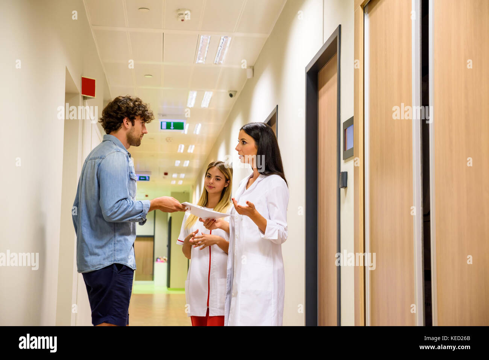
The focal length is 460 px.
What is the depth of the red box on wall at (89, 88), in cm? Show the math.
Edges: (88, 77), (88, 97)
True size ≈ 19.0 cm
Size in the image = 97 − 77 = 20 px
Depth = focal length × true size ÷ size in the image = 460 × 19.0 ÷ 20 = 437.0 cm
